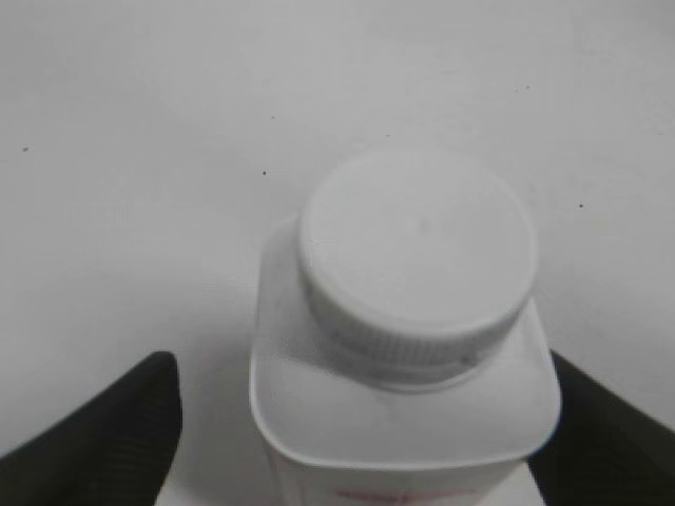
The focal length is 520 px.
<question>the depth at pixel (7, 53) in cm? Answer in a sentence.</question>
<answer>The depth is 24.5 centimeters.</answer>
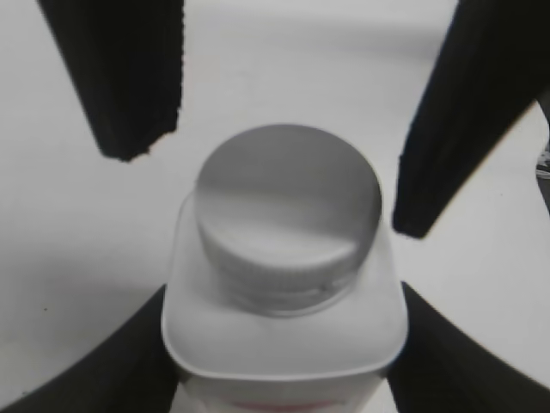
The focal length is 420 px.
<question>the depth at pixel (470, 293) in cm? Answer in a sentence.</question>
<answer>The depth is 18.7 centimeters.</answer>
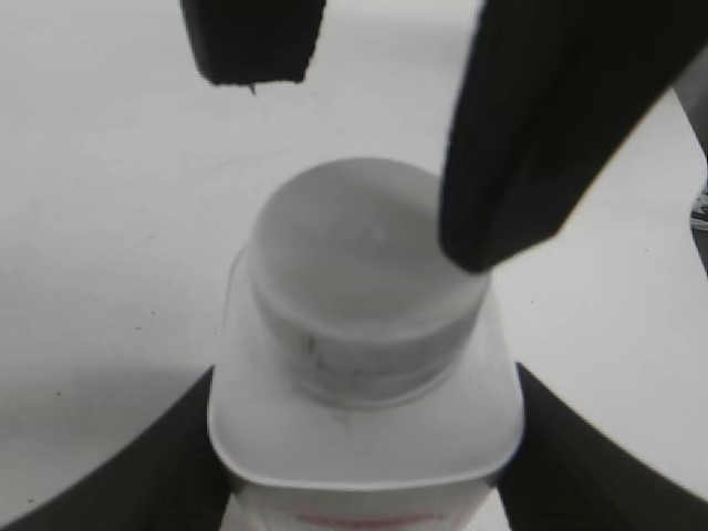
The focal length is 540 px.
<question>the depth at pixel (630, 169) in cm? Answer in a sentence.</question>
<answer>The depth is 24.6 centimeters.</answer>
